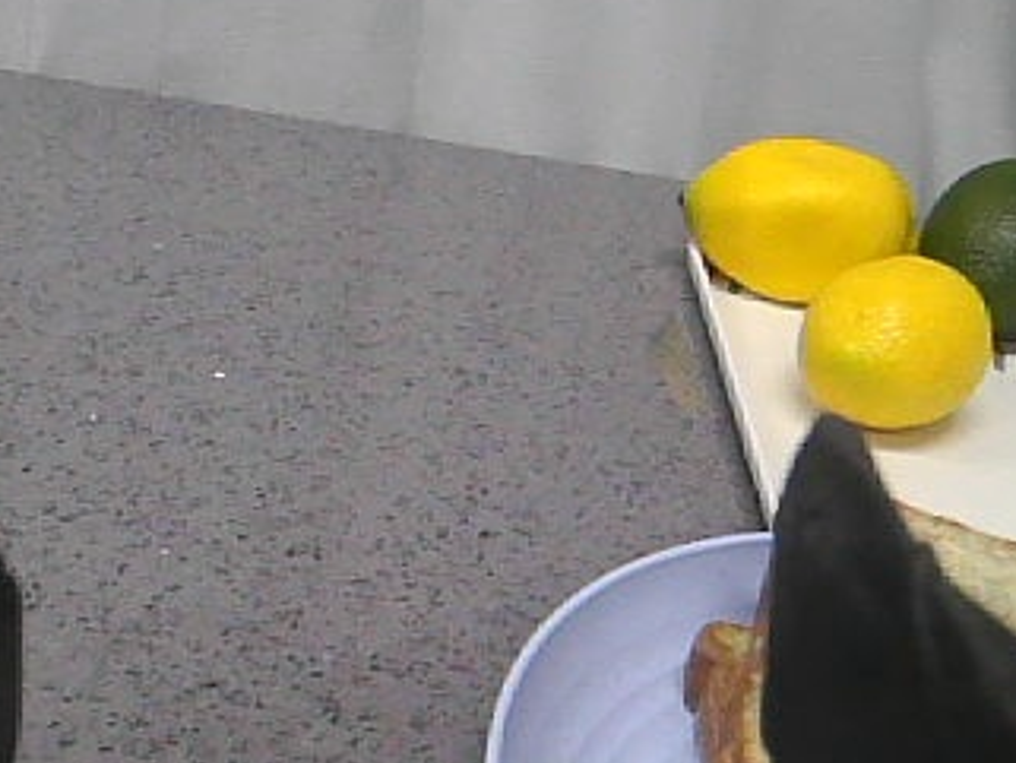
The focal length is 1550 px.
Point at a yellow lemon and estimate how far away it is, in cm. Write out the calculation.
Location: (894, 334)
Edges: (802, 341), (989, 341)
Size in the image = 989 - 802 = 187 px
Physical size ≈ 6.0 cm
Distance from the camera = focal length * physical size / size in the image = 1550 * 6.0 / 187 = 49.7 cm
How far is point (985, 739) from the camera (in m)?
0.084
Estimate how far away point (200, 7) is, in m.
0.735
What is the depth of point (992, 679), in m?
0.085
